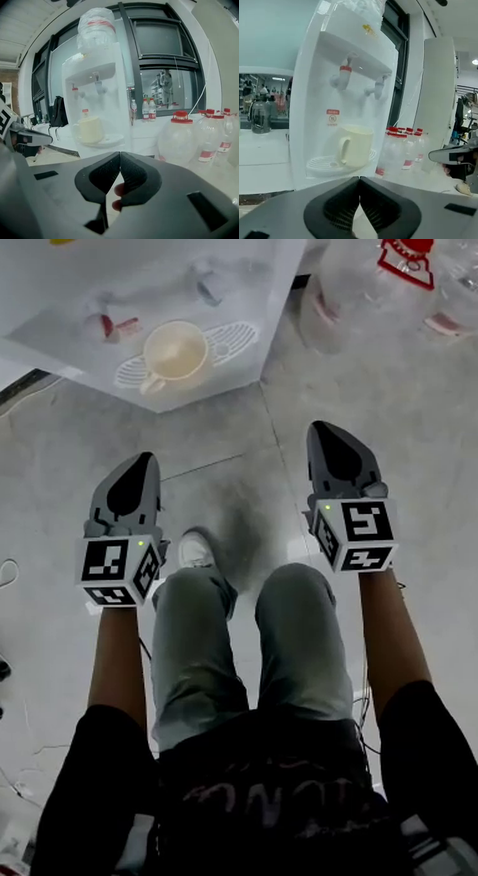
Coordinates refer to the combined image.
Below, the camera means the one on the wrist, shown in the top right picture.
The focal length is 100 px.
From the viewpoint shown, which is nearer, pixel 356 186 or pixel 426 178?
pixel 356 186

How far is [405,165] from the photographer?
2.431ft

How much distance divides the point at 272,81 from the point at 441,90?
5.630ft

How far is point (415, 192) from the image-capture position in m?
0.060

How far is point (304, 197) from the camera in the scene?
0.179ft

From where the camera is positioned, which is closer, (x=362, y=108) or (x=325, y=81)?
(x=325, y=81)

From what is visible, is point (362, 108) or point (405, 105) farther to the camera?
point (405, 105)

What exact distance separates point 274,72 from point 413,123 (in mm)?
1554

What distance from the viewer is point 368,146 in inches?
8.61

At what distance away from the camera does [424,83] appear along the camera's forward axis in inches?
43.61

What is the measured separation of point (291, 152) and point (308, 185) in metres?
0.106

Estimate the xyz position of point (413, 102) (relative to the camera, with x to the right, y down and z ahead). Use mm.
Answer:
(748, -241, 1216)

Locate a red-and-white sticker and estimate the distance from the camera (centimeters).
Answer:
[333,118], 24.3 centimeters

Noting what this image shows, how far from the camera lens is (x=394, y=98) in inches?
56.78

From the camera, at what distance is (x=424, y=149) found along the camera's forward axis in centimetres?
94.9

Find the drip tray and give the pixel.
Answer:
(320,165)

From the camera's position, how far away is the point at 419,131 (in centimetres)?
101.3

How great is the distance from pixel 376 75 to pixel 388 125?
1292 millimetres

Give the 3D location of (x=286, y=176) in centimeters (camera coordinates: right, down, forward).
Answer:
(-38.9, 29.7, 38.9)
